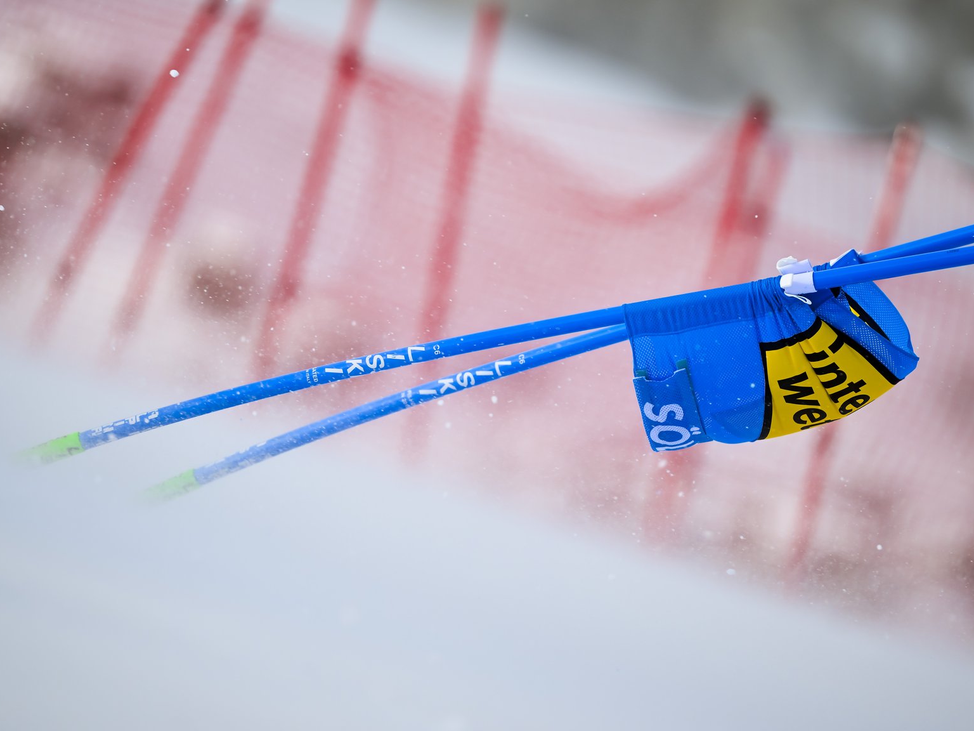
1. what depth is the blue mesh fabric at
A) 20 ft B) 14 ft C) 6 ft D) 9 ft
C)
2. Of the blue pole shaft @ column 321, row 375 and the spot at column 205, row 103, which has the smaller depth?
A) the spot at column 205, row 103 B) the blue pole shaft @ column 321, row 375
B)
3. what depth is the spot at column 155, row 598 at
A) 19 ft B) 13 ft C) 9 ft D) 6 ft
C)
4. how far apart the spot at column 292, row 624 and the blue pole shaft @ column 321, row 375
A) 2 ft B) 1 ft C) 3 ft
C)
5. Range to the spot at column 292, row 624?
A) 9 ft B) 6 ft
A)
6. In this picture, how far from the camera is the spot at column 423, row 464?
A) 82 ft B) 20 ft C) 10 ft D) 41 ft
C)
